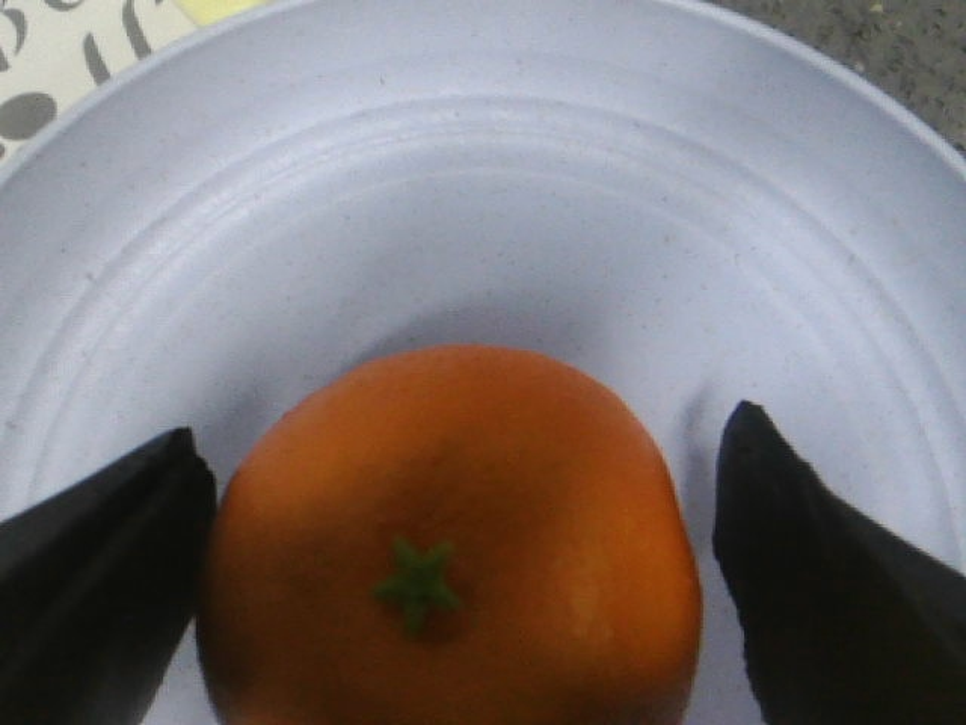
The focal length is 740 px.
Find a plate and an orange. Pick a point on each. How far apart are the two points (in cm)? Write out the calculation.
Plate: at (645, 192), depth ≈ 15.9 cm
Orange: at (450, 542), depth ≈ 8.7 cm
Gap in the image plane ≈ 6.7 cm
Depth gap = 15.9 − 8.7 = 7.2 cm
Distance = √(gap in the image plane² + depth gap²) = √(6.7² + 7.2²) = 9.8 cm
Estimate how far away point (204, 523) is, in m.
0.10
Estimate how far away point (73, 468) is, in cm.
14.5
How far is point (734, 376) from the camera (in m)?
0.15
